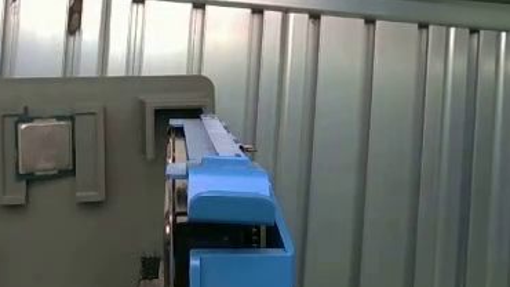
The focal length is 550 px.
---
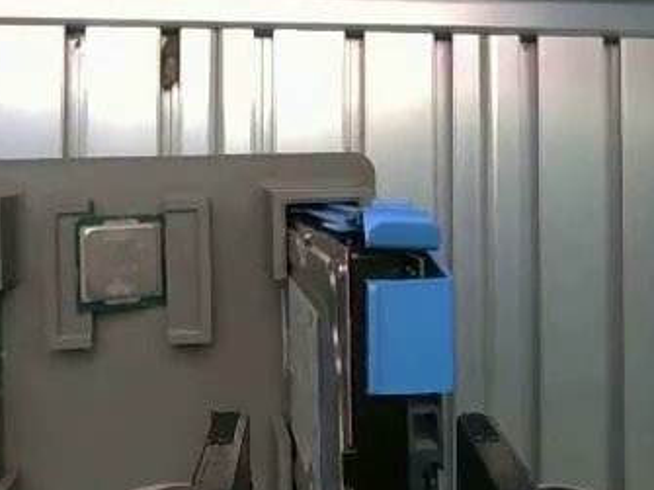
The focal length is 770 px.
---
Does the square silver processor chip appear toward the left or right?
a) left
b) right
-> a
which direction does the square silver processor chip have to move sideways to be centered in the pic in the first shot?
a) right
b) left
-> a
